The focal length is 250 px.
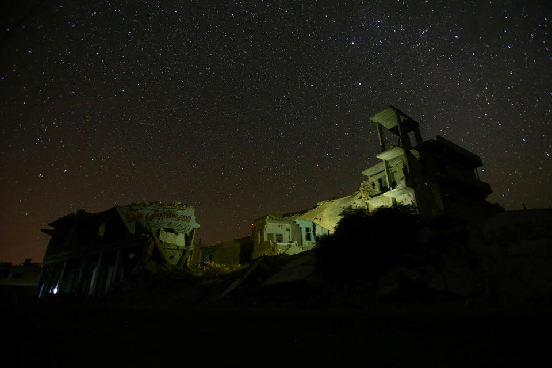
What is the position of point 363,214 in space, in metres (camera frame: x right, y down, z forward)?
(3.73, 1.28, 10.79)

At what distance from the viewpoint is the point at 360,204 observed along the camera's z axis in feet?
79.9

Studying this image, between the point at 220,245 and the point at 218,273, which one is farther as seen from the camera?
the point at 220,245

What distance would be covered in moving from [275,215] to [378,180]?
39.6ft

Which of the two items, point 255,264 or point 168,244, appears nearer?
point 255,264

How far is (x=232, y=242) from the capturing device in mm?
36875

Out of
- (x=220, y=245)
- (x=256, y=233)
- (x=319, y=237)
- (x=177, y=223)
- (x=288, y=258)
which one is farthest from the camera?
(x=220, y=245)

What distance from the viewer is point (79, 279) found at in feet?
85.8

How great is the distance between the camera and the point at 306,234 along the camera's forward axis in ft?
106

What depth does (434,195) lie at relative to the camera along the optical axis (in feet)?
73.4

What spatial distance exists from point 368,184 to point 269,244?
42.2 feet

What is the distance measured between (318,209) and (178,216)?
14.7m

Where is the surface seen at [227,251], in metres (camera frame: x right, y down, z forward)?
(-7.07, 9.83, 36.94)

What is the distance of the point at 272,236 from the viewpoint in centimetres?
3094

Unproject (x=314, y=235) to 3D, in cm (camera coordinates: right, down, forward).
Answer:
(494, 655, 3231)

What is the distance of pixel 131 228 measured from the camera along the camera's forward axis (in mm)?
24656

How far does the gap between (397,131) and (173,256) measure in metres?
26.5

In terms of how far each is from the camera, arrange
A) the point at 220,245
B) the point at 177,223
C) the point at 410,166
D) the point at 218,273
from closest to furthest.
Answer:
1. the point at 218,273
2. the point at 410,166
3. the point at 177,223
4. the point at 220,245

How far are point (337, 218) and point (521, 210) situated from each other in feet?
56.6

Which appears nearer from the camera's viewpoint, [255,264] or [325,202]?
[255,264]

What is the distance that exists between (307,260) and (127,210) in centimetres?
2113

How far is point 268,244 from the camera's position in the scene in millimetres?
29703

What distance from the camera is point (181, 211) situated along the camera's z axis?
27234 mm
